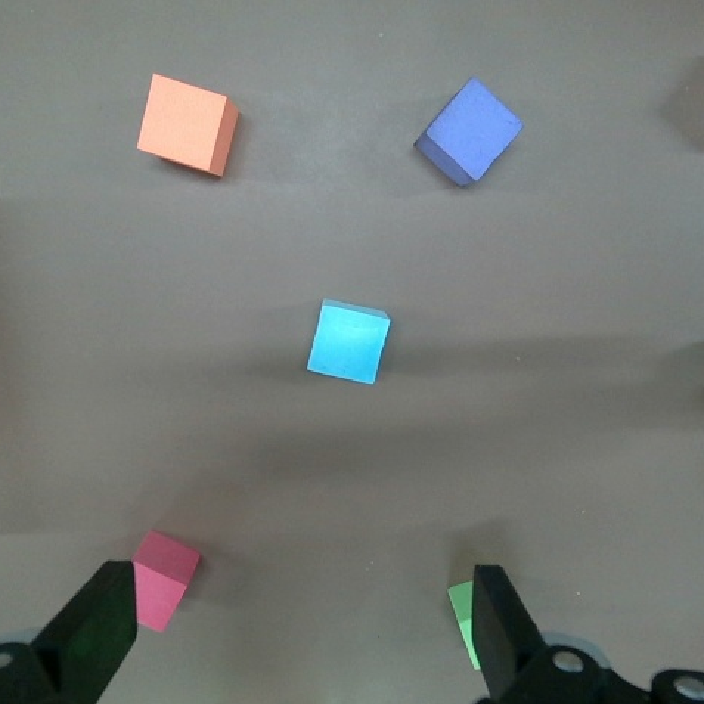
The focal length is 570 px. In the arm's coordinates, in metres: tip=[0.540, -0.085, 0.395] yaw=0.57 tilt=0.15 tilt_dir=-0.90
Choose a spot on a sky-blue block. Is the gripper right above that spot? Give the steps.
Sky-blue block: at (353, 331)
Where the gripper would land: (324, 338)
Error right in the picture ≈ 0.025 m
Error up in the picture ≈ 0.005 m
Picture right, in the arm's axes = (cos(yaw), sin(yaw)) = (cos(0.57), sin(0.57)) = (0.842, 0.540)
Picture up, in the arm's axes = (-sin(yaw), cos(yaw)) = (-0.540, 0.842)
Move = error right × picture right + error up × picture up = 0.025 × (0.842, 0.540) + 0.005 × (-0.540, 0.842) = (0.018, 0.018) m
New position = tip + move = (0.540, -0.085) + (0.018, 0.018) = (0.558, -0.067) m
Distance to move = √(0.018² + 0.018²) = 0.025 m
Lined up (within 0.02 m)? 0.025 ≥ 0.02, so no
